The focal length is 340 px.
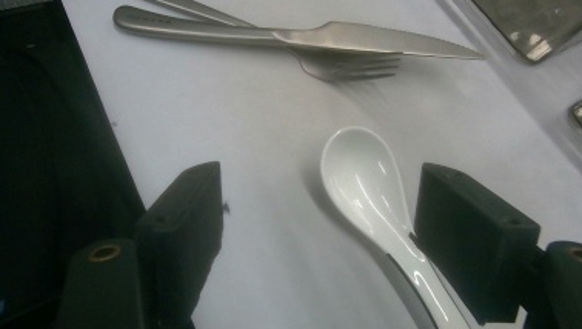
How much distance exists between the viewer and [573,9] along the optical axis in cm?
19.0

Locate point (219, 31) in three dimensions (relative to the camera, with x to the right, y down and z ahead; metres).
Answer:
(-0.045, -0.083, 0.208)

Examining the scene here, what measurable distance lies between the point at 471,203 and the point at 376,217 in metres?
0.098

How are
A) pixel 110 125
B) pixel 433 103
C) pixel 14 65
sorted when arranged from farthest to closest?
pixel 14 65
pixel 433 103
pixel 110 125

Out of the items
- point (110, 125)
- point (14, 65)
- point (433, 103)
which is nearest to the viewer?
point (110, 125)

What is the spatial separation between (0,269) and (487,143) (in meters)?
0.288

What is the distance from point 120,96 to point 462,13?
240mm

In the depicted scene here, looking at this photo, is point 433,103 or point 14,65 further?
point 14,65

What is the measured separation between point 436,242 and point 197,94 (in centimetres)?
15.9

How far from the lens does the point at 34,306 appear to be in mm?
180

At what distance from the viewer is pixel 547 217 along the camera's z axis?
194 mm

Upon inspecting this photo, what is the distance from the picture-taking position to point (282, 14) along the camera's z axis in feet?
0.745

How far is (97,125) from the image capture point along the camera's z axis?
22.2cm

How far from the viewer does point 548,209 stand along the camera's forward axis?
0.644 ft

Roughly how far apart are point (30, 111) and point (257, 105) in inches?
6.08

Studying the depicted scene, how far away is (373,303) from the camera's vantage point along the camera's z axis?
0.171 m

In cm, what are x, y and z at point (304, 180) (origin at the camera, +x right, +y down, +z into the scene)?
(0.7, 0.9, 18.9)

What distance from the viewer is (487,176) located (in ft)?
0.657

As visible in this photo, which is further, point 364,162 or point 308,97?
point 308,97

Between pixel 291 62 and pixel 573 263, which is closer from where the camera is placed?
pixel 573 263

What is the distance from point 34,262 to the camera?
186mm

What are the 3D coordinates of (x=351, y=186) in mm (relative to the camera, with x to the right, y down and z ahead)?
(32, 12, 177)

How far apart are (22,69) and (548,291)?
0.314m
